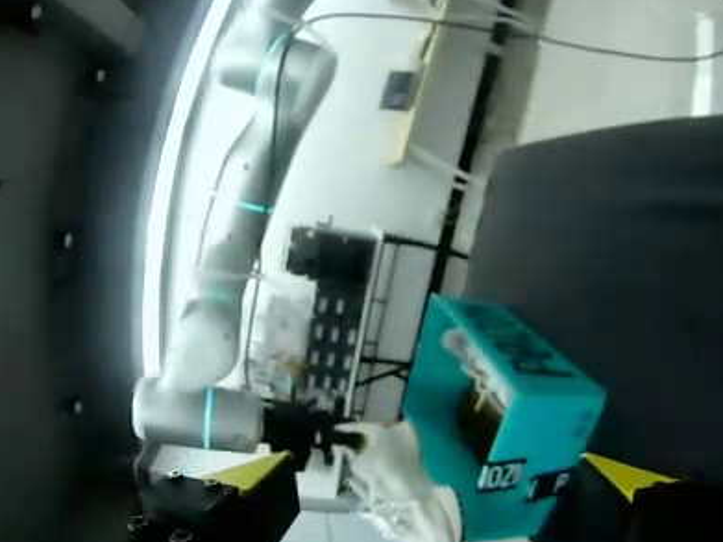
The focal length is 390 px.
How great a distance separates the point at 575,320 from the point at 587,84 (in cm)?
190.1

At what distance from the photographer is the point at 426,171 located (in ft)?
10.48

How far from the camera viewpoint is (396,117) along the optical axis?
3.07 meters

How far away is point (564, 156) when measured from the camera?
0.65m

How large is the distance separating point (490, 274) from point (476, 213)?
2.28 metres

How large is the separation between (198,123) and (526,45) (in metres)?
2.72

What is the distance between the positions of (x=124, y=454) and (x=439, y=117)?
4.25 metres

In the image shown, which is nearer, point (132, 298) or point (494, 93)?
point (132, 298)

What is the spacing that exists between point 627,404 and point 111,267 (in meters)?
3.49

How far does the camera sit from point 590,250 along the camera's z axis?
1.746 feet

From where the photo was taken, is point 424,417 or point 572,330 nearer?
point 572,330

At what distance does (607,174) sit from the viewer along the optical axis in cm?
51.7

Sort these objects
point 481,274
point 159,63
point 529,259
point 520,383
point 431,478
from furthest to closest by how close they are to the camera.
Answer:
point 159,63, point 481,274, point 529,259, point 431,478, point 520,383

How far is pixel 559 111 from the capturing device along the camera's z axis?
2.02 meters

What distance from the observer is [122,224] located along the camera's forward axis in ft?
9.15

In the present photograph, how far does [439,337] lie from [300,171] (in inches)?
101.09

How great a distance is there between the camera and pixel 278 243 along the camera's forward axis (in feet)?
10.52

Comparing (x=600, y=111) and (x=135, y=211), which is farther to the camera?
(x=135, y=211)

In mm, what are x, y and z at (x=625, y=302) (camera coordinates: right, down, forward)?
(353, 36, 437)

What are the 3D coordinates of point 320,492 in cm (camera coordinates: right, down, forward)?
(-45.1, 198.3, 314.2)

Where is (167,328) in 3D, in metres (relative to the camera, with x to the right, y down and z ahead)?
(-1.848, 0.475, 3.330)

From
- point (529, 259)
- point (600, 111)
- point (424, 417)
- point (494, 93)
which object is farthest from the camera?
point (494, 93)

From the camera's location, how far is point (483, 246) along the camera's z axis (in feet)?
3.11
